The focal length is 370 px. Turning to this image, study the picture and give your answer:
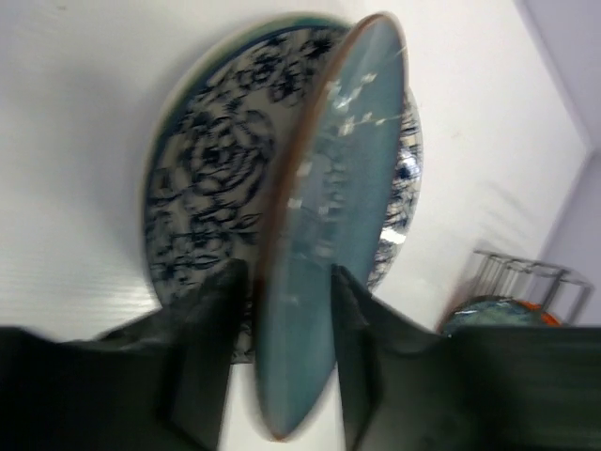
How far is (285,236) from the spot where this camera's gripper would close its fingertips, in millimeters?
22

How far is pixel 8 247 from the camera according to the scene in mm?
168

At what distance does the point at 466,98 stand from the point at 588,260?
0.593 m

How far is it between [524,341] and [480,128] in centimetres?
43.4

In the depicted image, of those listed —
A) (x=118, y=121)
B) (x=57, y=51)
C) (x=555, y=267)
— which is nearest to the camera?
(x=57, y=51)

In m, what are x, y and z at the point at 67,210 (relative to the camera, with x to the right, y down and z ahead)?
(-0.114, -0.009, 0.178)

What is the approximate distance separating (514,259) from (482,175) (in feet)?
0.885

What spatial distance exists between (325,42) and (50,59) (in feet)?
0.409

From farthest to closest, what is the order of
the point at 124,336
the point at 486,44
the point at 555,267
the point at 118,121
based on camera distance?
the point at 555,267 > the point at 486,44 > the point at 118,121 > the point at 124,336

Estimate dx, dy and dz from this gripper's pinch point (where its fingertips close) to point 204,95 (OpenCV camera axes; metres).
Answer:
(-0.037, -0.076, 0.013)

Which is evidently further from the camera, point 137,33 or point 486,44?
point 486,44

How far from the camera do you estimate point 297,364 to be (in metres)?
0.156

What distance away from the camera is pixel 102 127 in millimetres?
176

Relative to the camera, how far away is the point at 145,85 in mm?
181

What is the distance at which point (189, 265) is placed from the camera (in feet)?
0.604

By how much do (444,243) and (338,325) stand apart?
0.386 meters

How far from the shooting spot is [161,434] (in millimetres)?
70

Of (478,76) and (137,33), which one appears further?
(478,76)

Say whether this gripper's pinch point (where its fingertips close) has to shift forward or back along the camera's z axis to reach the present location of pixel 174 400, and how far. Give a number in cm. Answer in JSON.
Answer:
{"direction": "back", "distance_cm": 8.0}

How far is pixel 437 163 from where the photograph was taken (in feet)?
1.232

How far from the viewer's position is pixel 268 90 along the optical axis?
17.8 cm

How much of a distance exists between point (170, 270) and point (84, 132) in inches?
3.00

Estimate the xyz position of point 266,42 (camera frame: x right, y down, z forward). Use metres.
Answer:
(-0.016, -0.087, 0.171)

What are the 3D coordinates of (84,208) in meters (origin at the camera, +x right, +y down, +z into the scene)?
(-0.108, -0.010, 0.183)

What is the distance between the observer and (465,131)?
0.389 m

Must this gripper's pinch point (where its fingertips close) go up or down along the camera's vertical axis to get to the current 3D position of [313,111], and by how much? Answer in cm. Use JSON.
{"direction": "up", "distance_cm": 6.0}
